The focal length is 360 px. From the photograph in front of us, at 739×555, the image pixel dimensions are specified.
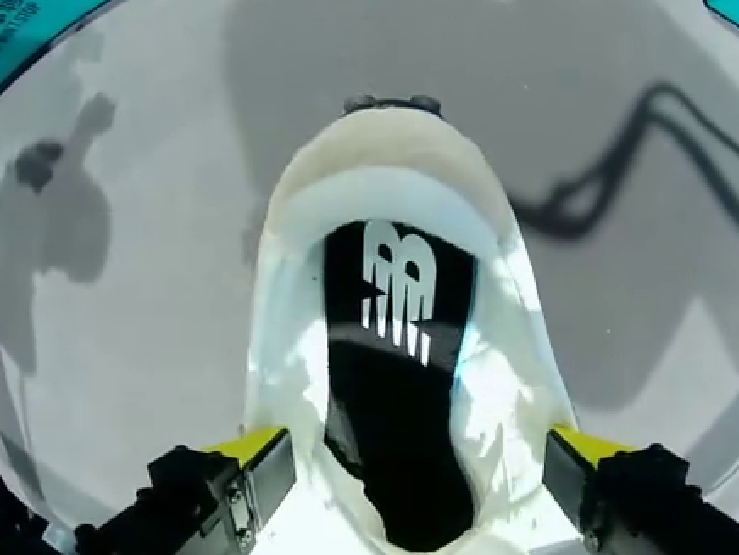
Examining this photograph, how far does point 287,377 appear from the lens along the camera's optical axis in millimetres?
117

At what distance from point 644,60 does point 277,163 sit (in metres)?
0.224

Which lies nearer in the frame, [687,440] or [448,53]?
[448,53]

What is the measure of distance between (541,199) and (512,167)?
22 mm

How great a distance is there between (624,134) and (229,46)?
0.747 feet

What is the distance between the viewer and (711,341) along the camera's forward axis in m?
0.168

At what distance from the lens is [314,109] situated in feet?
0.554

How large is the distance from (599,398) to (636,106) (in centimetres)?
18.3

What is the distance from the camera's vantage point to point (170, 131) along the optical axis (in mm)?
177

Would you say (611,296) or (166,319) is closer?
(611,296)

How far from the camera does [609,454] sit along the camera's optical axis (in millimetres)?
67

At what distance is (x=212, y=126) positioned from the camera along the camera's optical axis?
17.5 centimetres

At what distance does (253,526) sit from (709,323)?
28.5 cm

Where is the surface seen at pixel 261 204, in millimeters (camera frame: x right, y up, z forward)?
(-57, 38, 181)

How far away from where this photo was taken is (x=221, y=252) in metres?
0.188

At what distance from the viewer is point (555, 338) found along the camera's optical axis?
18.0cm

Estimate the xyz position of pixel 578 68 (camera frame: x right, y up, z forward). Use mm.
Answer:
(108, 118, 148)

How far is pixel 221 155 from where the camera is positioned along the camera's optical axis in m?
0.178

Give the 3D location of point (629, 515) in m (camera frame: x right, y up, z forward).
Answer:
(0.050, -0.047, 0.046)

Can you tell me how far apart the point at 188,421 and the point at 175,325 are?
0.071 meters
